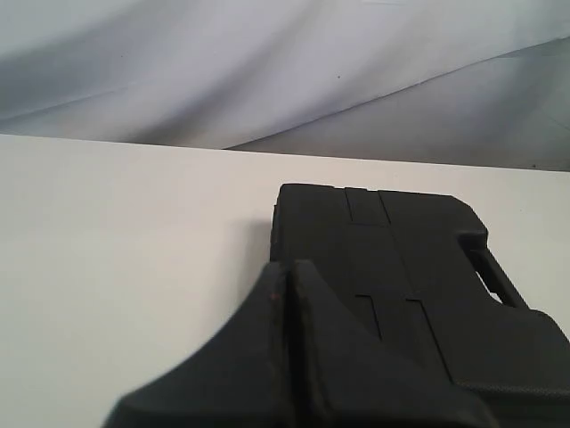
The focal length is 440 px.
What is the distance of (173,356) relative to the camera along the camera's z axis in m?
0.350

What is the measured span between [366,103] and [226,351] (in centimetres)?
93.2

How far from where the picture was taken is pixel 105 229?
0.493 metres

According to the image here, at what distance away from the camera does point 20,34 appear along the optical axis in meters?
0.837

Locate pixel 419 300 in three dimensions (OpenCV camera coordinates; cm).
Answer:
(10.2, 8.0, 33.3)

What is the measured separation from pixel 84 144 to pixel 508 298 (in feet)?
1.994

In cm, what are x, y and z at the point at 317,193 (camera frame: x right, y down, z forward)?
(3.6, 0.0, 46.8)

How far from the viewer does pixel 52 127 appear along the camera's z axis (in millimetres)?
932

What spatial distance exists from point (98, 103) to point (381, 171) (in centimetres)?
59.9

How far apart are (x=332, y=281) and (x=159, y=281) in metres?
0.179

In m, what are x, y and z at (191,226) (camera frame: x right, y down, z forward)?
(-0.107, 0.037, 0.510)

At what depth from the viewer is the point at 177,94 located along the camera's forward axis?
0.902m

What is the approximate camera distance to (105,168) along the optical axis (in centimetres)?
62.0

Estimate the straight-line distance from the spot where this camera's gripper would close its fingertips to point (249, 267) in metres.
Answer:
0.337

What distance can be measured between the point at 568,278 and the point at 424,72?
581mm

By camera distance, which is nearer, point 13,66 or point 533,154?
point 13,66

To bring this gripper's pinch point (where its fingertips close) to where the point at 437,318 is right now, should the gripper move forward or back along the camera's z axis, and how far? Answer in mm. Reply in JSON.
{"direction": "forward", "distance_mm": 197}

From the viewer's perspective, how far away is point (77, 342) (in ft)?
1.166

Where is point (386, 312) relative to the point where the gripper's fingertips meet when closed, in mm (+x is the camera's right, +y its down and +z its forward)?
(72, 53, 197)

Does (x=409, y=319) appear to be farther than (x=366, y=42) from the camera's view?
No

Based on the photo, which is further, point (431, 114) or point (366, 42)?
point (431, 114)

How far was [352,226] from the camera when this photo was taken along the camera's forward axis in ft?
1.357

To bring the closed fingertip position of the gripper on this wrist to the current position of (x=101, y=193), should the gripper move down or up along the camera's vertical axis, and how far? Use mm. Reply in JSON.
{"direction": "up", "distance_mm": 32}

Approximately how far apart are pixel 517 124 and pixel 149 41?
811mm

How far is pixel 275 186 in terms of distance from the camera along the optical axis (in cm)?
60.7

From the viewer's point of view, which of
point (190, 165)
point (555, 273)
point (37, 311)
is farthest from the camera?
point (190, 165)

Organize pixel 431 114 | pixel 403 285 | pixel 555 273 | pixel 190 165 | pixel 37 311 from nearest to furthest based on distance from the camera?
1. pixel 403 285
2. pixel 37 311
3. pixel 555 273
4. pixel 190 165
5. pixel 431 114
